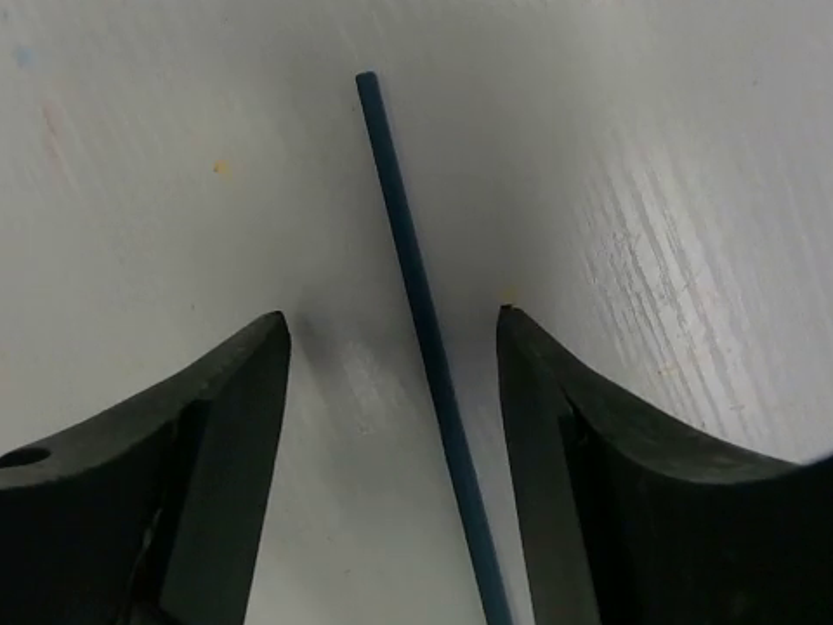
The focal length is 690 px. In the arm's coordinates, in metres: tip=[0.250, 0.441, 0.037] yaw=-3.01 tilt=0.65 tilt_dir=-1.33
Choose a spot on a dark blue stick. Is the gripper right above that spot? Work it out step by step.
Dark blue stick: at (479, 542)
Going straight down, the gripper lands at: (394, 315)
Gap right in the picture ≈ 0.019 m
Gap up in the picture ≈ -0.060 m
Picture right, in the arm's axes = (cos(yaw), sin(yaw)) = (cos(-3.01), sin(-3.01)) = (-0.991, -0.131)
Picture up, in the arm's axes = (-sin(yaw), cos(yaw)) = (0.131, -0.991)
Move = gap right * picture right + gap up * picture up = 0.019 * (-0.991, -0.131) + (-0.060) * (0.131, -0.991) = (-0.027, 0.057) m
Target = tip + move = (0.250, 0.441) + (-0.027, 0.057) = (0.223, 0.498) m
Length of the move = sqrt((-0.027)^2 + 0.057^2) = 0.063 m
Lined up (within 0.02 m)? 0.063 >= 0.02, so no
